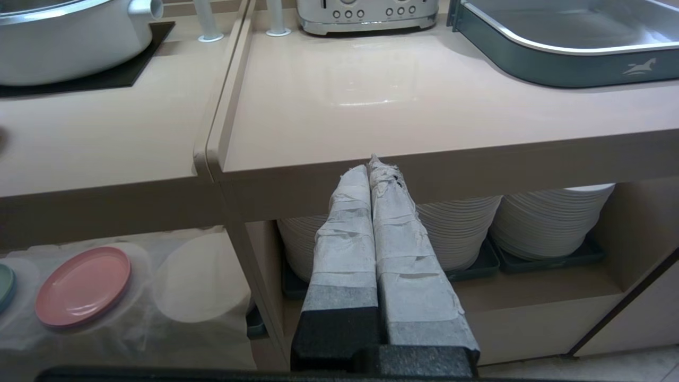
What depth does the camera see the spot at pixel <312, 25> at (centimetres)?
73.4 cm
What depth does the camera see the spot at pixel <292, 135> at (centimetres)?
47.3 cm
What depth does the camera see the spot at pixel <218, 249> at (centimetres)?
85.3 cm
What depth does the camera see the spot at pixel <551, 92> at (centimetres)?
53.6 cm
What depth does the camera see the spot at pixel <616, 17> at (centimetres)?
72.3 cm
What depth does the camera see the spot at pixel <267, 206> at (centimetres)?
47.0 cm
